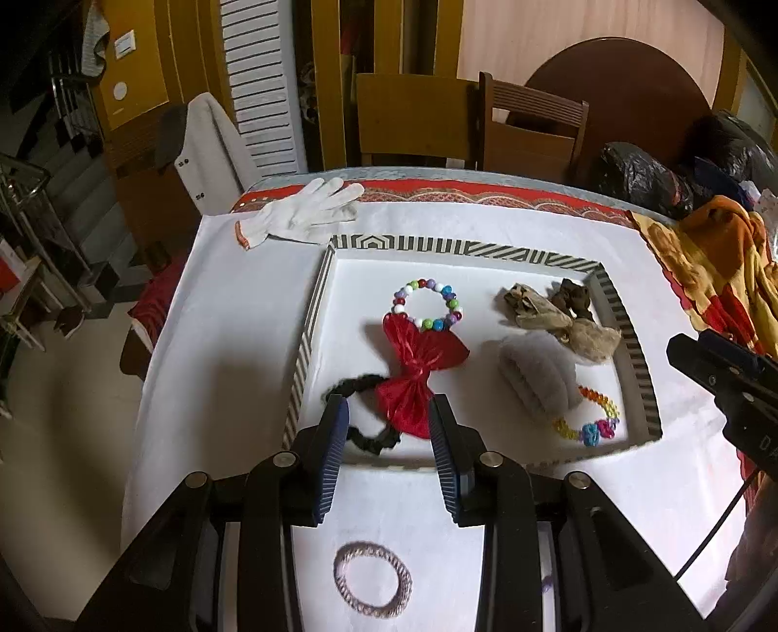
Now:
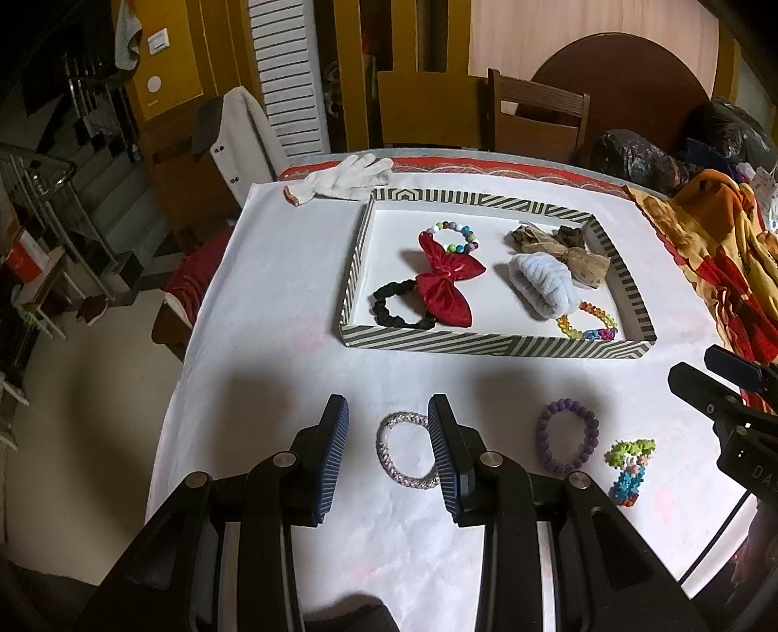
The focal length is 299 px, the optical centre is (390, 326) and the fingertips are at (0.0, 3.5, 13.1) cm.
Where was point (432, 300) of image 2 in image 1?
[397, 412]
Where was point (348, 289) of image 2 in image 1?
[294, 386]
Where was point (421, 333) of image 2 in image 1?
[383, 454]
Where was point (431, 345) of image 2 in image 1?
[395, 466]
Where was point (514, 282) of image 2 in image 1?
[504, 370]
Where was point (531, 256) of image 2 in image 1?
[527, 341]
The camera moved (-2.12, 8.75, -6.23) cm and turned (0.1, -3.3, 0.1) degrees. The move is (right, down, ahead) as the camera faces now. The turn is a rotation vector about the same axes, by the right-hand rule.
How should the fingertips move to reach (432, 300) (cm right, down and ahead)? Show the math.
In image 1: (397, 412)
Lens distortion: small
Without the rotation = (397, 412) rotated by (-0.1, 3.3, -0.1) degrees = (414, 413)
Shift in y = 413 - 300 = 113 px
Pixels from centre = 413 - 326 = 87 px
Depth = (focal length * move down - pixels from centre * move ahead) / shift = (299 * 8.75 - 87 * (-6.23)) / 113 = (2616.25 - (-542.01)) / 113 = 3158.26 / 113 = 27.9 cm
Right of the camera = (x - centre x) * depth / focal length = (432 - 390) * 27.9 / 299 = 3.9 cm
Down from the camera = (y - centre y) * depth / focal length = (300 - 326) * 27.9 / 299 = -2.4 cm
Offset = (right, down, depth) - fingertips = (3.9, -2.4, 27.9) - (0.0, 3.5, 13.1) = (3.9, -5.9, 14.8) cm
Between the fingers? no
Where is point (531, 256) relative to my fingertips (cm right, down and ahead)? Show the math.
In image 1: (527, 341)
Lens distortion: too large to triangulate
Depth by eye ≈ 28.6 cm
Right of the camera ≈ 15.0 cm
Down from the camera ≈ -7.4 cm
Offset = (right, down, depth) - fingertips = (15.0, -7.4, 28.6) - (0.0, 3.5, 13.1) = (15.0, -10.9, 15.5) cm
Between the fingers? no
